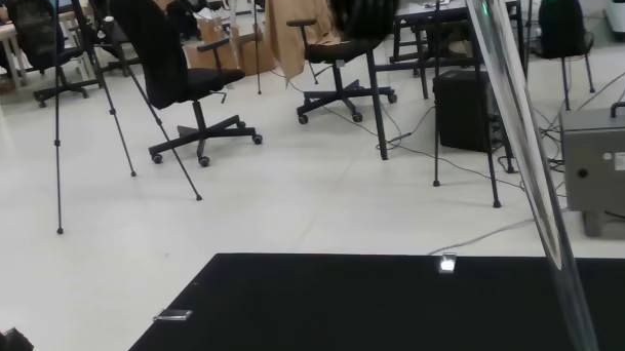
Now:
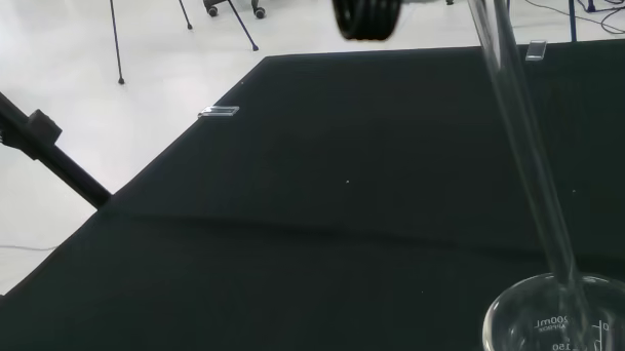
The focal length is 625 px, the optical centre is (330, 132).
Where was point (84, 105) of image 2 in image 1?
[19, 256]
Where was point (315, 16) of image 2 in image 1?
[258, 166]
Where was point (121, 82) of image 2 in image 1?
[60, 232]
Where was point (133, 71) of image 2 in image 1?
[73, 218]
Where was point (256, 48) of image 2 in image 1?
[199, 198]
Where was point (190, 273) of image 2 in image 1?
out of view
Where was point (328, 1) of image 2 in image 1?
[271, 152]
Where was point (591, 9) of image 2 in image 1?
[510, 170]
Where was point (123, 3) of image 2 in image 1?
[67, 148]
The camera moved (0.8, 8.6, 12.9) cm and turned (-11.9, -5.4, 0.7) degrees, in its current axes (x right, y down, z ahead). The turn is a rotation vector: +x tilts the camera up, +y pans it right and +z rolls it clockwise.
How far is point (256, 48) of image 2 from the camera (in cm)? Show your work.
Same point in image 1: (199, 198)
Lens distortion: small
Corrected for the turn = (199, 198) rotated by (11.9, 5.4, -0.7) degrees = (260, 69)
Disparity in y = 69 - 48 = 21 px
Pixels from centre = 69 - 132 = -63 px
Depth = (focal length × move down - pixels from centre × move ahead) / disparity = (625 × 8.6 - (-63) × 12.9) / 21 = (5375 - (-812.7)) / 21 = 6187.7 / 21 = 294.7 cm
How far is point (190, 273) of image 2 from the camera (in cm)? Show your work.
Same point in image 1: out of view, so can't triangulate
Estimated depth ≈ 47.1 cm
